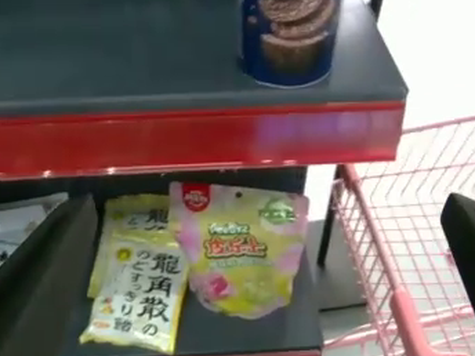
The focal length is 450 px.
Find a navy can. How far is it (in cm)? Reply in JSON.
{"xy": [290, 4], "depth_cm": 25.1}
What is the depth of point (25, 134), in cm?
28.7
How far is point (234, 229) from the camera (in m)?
0.553
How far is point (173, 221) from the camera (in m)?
0.566
